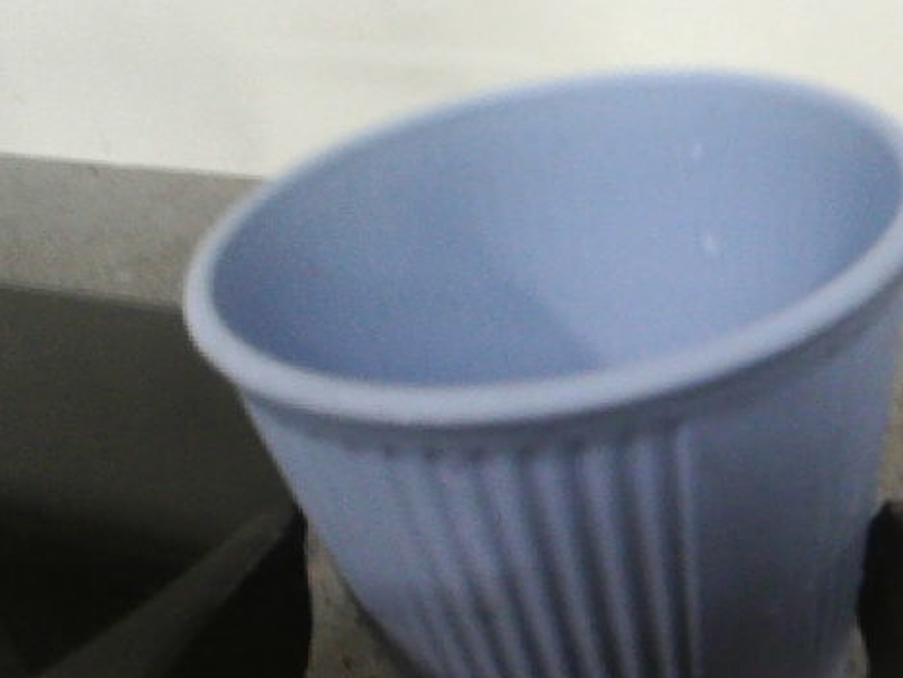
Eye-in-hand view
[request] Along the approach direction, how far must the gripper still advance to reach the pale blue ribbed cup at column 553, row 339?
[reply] Roughly 2.7 cm.
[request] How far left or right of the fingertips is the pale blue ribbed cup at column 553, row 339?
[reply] Probably 0.6 cm to the left.
